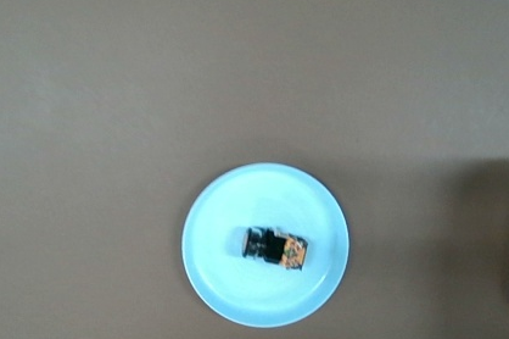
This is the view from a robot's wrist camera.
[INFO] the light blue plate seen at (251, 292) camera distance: 22in
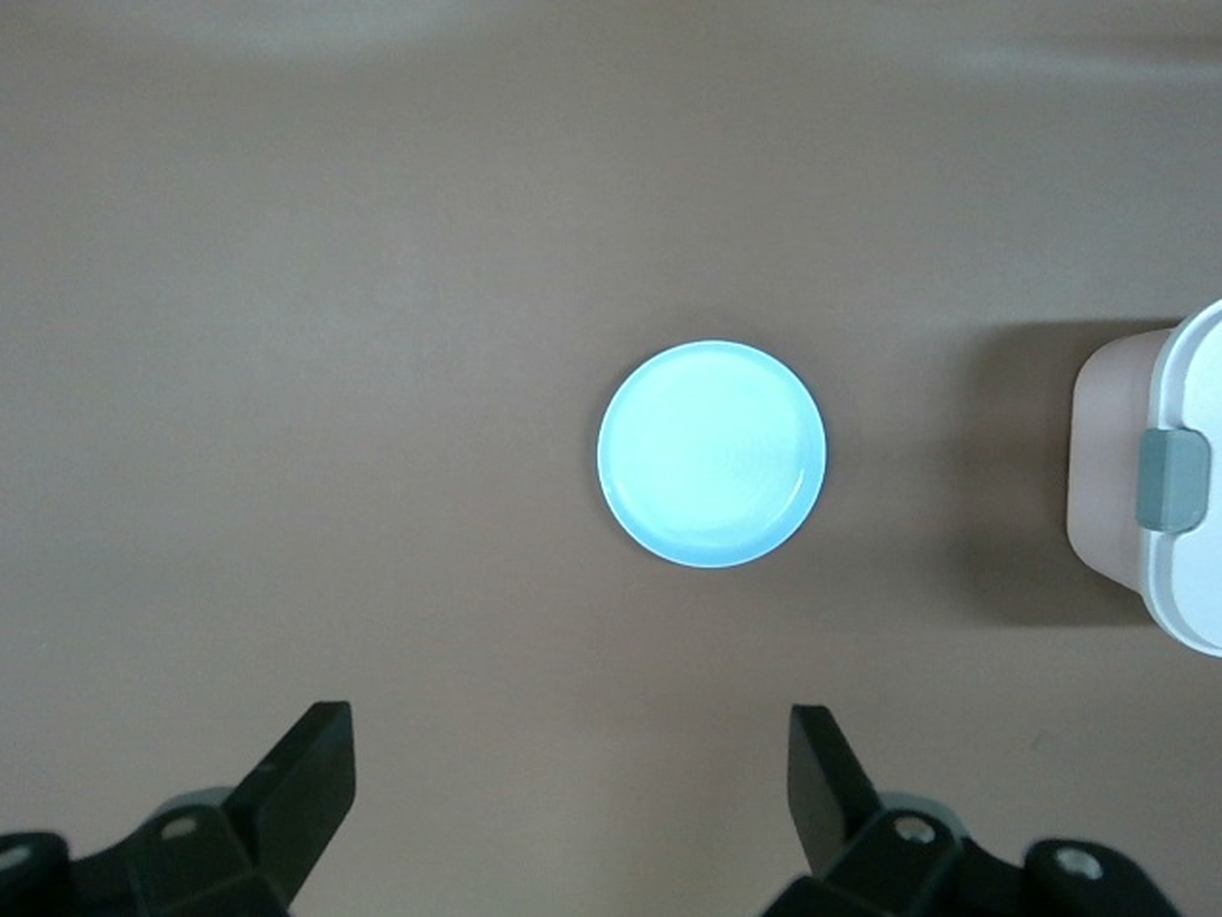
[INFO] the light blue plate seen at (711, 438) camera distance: 24in
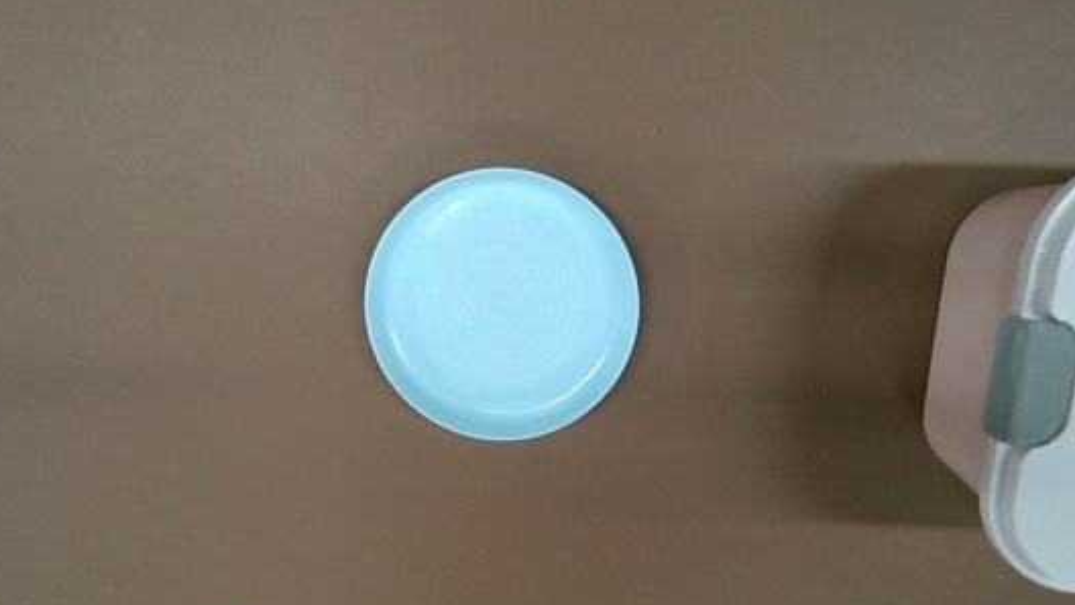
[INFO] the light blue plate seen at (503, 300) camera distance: 21in
